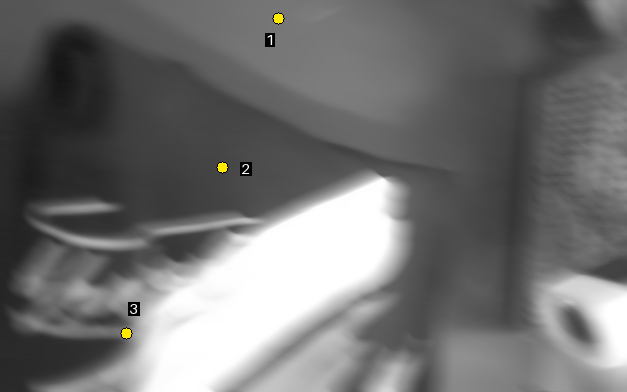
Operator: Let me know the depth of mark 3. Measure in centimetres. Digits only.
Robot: 10.0
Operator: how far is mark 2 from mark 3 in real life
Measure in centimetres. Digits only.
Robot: 5.3
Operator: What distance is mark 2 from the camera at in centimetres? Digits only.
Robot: 12.7
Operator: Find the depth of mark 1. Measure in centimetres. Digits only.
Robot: 17.3
